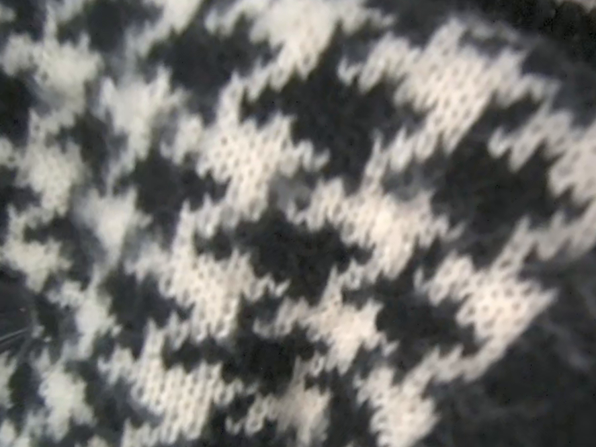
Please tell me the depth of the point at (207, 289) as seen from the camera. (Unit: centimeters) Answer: about 10.8 cm
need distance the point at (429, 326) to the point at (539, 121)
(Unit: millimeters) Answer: about 41 mm
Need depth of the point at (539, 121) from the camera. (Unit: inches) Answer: about 3.0 in
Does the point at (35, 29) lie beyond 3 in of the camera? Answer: yep
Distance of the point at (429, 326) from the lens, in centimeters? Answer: about 8.4 cm
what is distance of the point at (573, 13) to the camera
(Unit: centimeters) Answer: about 11.5 cm
